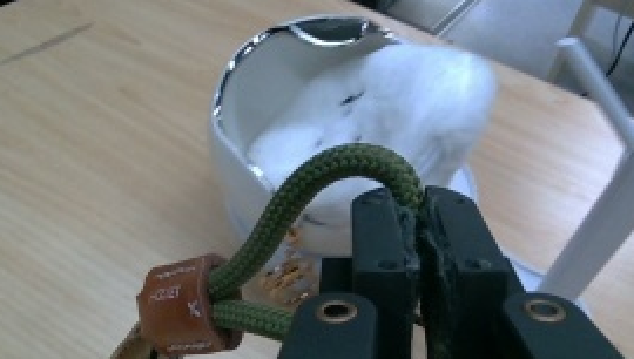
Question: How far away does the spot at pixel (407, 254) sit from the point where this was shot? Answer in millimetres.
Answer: About 83 mm.

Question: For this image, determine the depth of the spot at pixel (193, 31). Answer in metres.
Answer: Maybe 0.480 m.

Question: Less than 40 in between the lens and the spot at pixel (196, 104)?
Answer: yes

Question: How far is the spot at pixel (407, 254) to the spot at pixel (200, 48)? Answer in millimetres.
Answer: Roughly 417 mm.

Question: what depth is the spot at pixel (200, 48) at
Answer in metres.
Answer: About 0.463 m.

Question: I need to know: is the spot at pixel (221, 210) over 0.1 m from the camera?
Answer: yes

